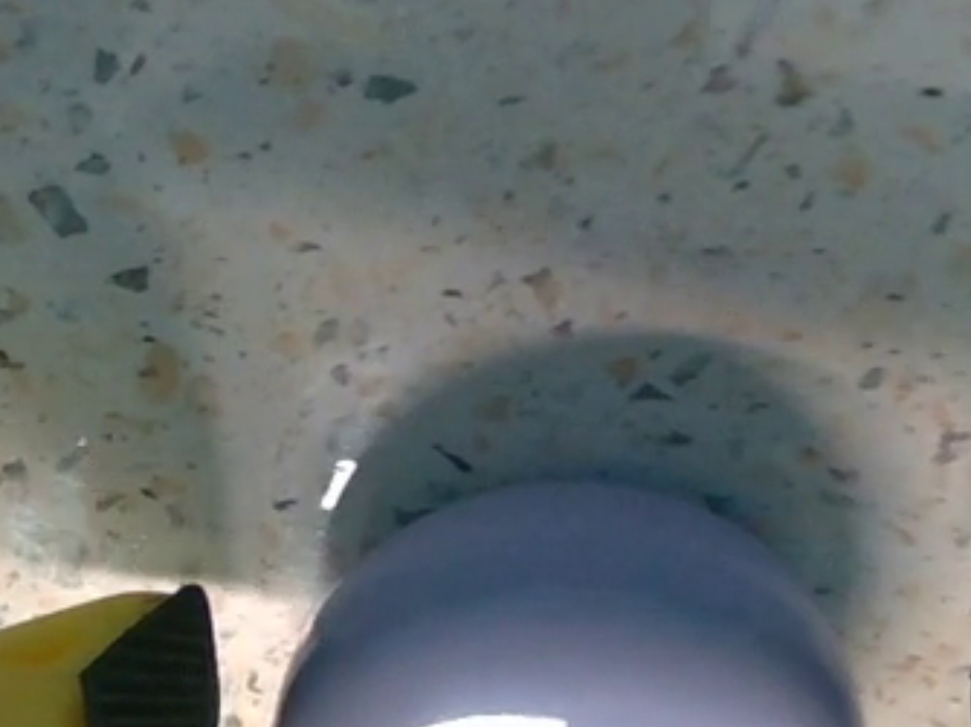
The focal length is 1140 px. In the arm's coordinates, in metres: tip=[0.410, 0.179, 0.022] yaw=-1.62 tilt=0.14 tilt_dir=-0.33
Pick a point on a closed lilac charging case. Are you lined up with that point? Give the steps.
Closed lilac charging case: at (563, 693)
Where the gripper would land: (592, 647)
Offset right in the image ≈ -0.003 m
Offset up in the image ≈ 0.005 m (as if seen from straight overhead; perspective puts the point's pixel below the landing spot)
Image right, in the arm's axes = (cos(yaw), sin(yaw)) = (cos(-1.62), sin(-1.62)) = (-0.049, -0.999)
Image up, in the arm's axes = (-sin(yaw), cos(yaw)) = (0.999, -0.049)
Move = offset right × image right + offset up × image up = -0.003 × (-0.049, -0.999) + 0.005 × (0.999, -0.049) = (0.005, 0.003) m
Goal = tip + move = (0.410, 0.179) + (0.005, 0.003) = (0.415, 0.182) m
Length of the move = √(0.005² + 0.003²) = 0.006 m
Lined up (within 0.02 m)? 0.006 < 0.02, so yes
